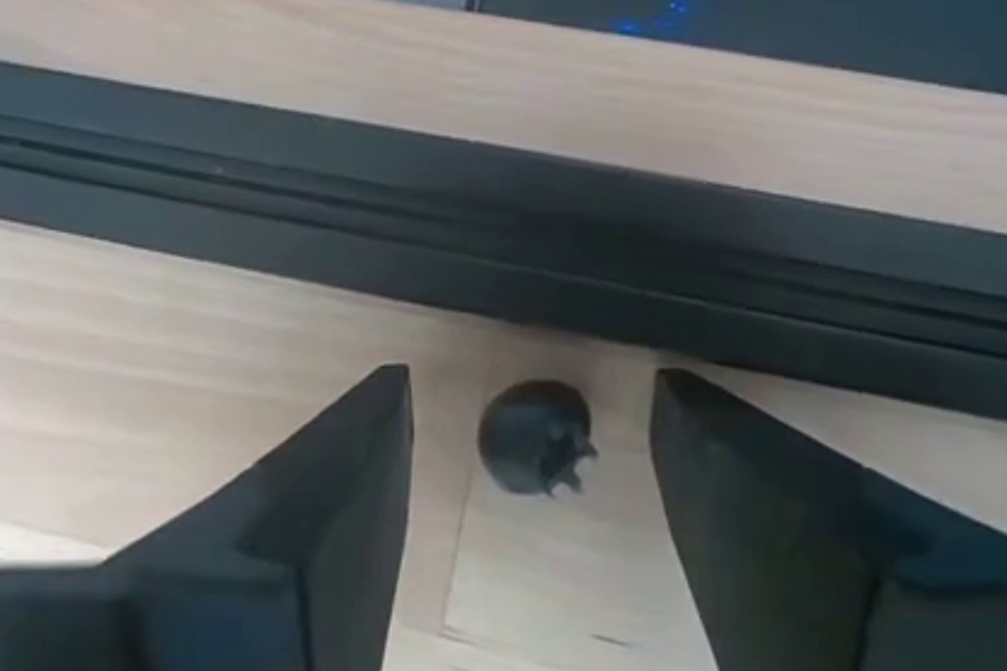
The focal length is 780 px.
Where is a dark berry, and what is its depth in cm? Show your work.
Position in the image: (538, 437)
Edges: (537, 381), (537, 495)
Span in pixels = 495 - 381 = 114 px
Actual span ~ 1.3 cm
Distance from the camera = focal length * actual span / span in pixels = 780 * 1.3 / 114 = 8.9 cm
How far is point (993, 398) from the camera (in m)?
0.084
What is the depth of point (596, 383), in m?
0.093
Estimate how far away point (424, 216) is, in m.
0.092
